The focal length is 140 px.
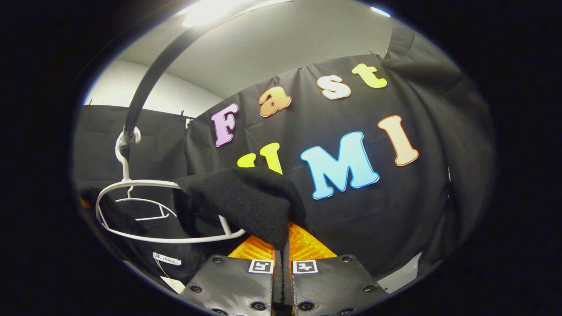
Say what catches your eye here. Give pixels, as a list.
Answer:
- white hanger (149, 219)
- black rail (149, 84)

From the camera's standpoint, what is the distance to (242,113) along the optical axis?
0.929 metres

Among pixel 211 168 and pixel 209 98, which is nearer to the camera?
pixel 211 168

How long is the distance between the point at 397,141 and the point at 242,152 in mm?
891

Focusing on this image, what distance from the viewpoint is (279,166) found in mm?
734

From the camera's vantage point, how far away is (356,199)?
55.7 cm

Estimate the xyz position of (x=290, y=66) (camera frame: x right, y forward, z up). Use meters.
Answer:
(0.147, 1.877, 1.844)

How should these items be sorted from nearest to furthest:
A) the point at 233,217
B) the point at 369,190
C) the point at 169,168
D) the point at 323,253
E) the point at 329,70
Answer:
the point at 323,253
the point at 233,217
the point at 369,190
the point at 329,70
the point at 169,168

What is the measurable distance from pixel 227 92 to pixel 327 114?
258.1cm

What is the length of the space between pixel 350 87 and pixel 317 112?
297 millimetres

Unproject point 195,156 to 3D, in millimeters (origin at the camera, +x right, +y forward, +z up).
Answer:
(-724, 1003, 42)

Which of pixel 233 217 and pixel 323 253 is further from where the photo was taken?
pixel 233 217

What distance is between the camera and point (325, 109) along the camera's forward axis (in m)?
0.702

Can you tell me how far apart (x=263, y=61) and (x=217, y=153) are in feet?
6.347

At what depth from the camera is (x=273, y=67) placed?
1.878 meters

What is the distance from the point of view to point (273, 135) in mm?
792

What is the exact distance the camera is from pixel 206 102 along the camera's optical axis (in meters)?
2.234

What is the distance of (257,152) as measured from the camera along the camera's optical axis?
0.806m
